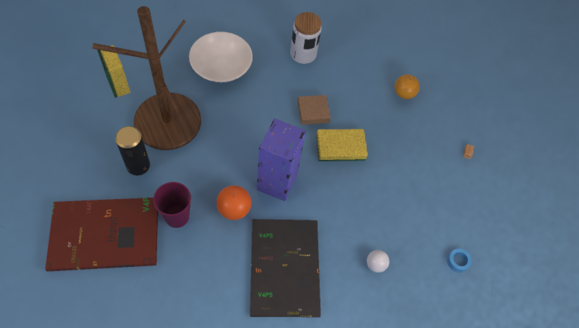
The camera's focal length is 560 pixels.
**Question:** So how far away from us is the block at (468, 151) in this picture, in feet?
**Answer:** Estimated at 4.4 feet.

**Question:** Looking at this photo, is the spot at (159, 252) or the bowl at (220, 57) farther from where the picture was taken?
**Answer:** That would be the bowl at (220, 57).

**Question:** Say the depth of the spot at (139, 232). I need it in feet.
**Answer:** It's 3.9 feet away.

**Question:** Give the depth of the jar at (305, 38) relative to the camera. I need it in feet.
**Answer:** Estimated at 4.4 feet.

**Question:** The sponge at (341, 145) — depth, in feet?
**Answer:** Approximately 4.3 feet.

